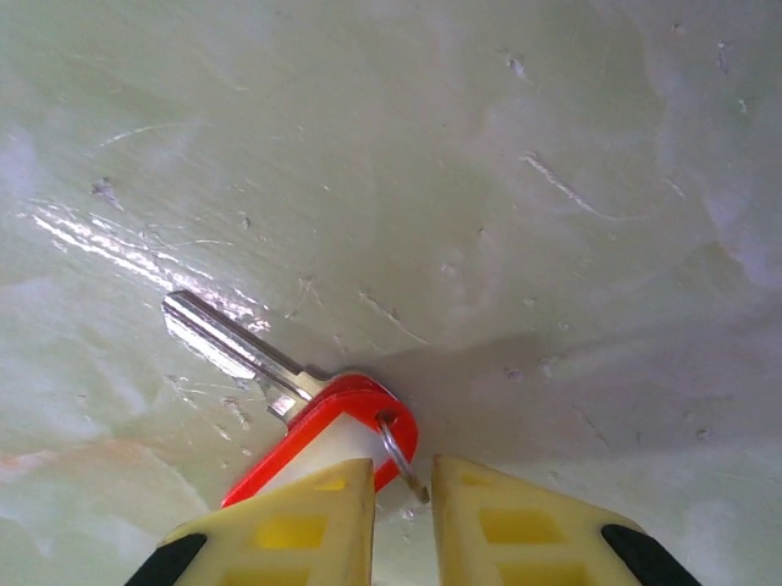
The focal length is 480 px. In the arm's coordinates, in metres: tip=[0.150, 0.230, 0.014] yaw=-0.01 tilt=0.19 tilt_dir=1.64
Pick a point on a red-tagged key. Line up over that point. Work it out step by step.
Red-tagged key: pixel (306, 402)
Going straight down, the gripper lands at: (403, 475)
Gap right in the image ≈ -0.019 m
Gap up in the image ≈ 0.015 m
Image right, in the arm's axes = (cos(yaw), sin(yaw)) = (cos(-0.01), sin(-0.01)) = (1.000, -0.010)
Image up, in the arm's axes = (-sin(yaw), cos(yaw)) = (0.010, 1.000)
Move = gap right × image right + gap up × image up = -0.019 × (1.000, -0.010) + 0.015 × (0.010, 1.000) = (-0.019, 0.015) m
Goal = tip + move = (0.150, 0.230) + (-0.019, 0.015) = (0.131, 0.245) m
Length of the move = √((-0.019)² + 0.015²) = 0.024 m
Lined up to begin with (within 0.02 m)? 0.024 ≥ 0.02, so no
